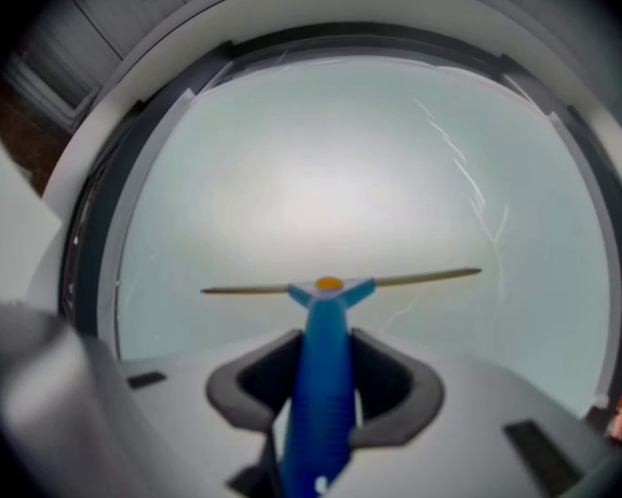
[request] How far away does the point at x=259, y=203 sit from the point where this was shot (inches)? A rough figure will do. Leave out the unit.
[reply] 9
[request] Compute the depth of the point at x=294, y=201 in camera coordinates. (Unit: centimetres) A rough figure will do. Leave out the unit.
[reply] 22
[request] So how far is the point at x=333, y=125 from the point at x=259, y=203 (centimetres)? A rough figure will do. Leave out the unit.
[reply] 19
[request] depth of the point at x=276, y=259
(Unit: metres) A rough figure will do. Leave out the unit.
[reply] 0.21
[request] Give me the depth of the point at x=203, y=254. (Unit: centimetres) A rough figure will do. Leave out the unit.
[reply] 23
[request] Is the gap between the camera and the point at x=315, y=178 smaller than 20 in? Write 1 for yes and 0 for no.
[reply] 1
